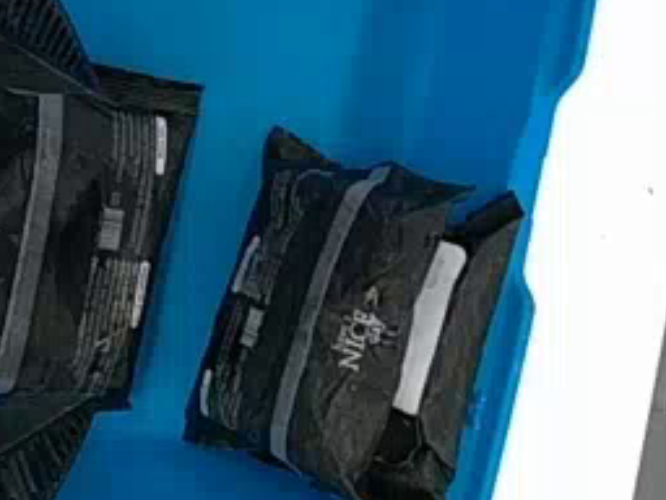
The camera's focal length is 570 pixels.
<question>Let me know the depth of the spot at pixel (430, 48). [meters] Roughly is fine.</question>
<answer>0.27 m</answer>
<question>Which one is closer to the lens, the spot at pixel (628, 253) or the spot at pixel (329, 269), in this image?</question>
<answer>the spot at pixel (329, 269)</answer>
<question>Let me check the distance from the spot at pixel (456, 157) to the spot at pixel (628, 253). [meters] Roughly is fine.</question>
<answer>0.16 m</answer>
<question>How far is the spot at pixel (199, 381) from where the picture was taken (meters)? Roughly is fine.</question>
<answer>0.24 m</answer>
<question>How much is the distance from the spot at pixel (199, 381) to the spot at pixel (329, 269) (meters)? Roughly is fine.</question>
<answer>0.08 m</answer>
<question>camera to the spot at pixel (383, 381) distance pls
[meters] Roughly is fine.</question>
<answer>0.21 m</answer>
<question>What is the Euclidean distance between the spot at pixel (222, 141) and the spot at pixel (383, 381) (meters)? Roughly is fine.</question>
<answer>0.12 m</answer>
